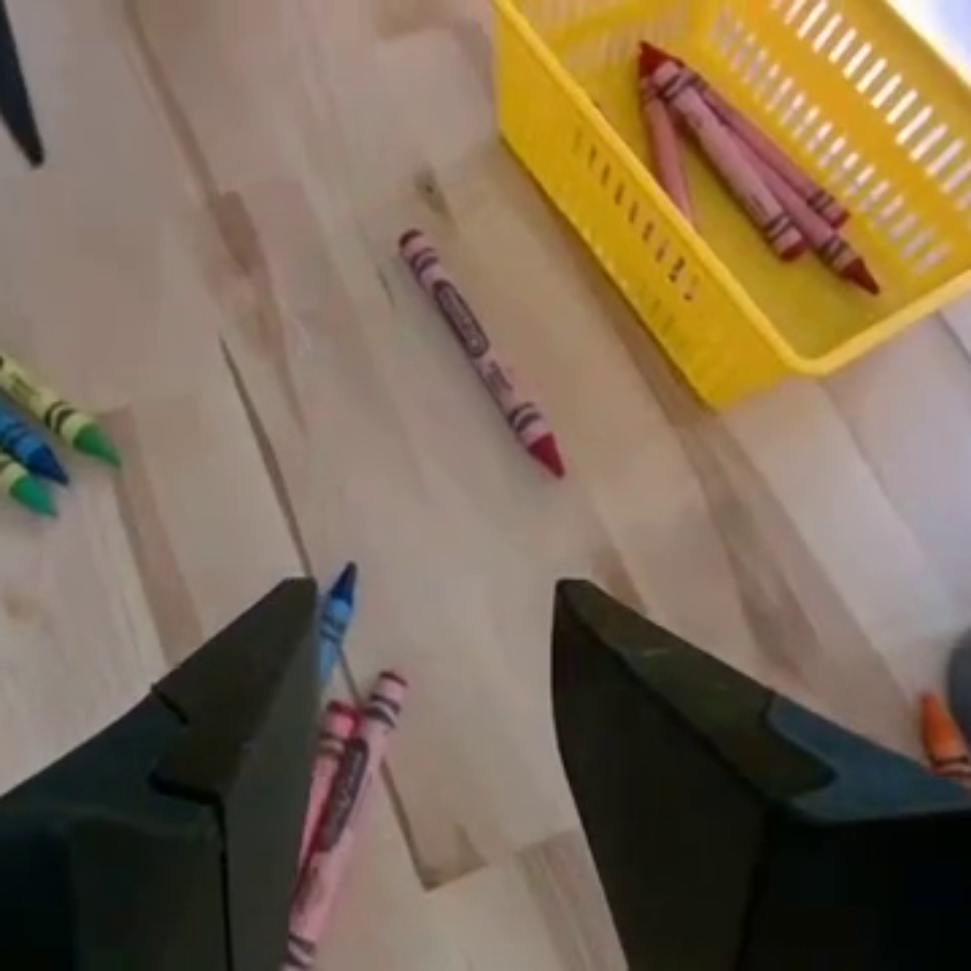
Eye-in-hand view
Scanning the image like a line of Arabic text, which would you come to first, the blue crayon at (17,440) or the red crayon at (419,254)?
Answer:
The red crayon
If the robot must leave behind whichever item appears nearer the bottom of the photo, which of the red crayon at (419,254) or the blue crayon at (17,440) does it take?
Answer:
The red crayon
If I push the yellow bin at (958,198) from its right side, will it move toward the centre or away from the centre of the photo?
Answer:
Toward the centre
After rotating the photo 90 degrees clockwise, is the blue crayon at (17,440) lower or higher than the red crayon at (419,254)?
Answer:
Higher
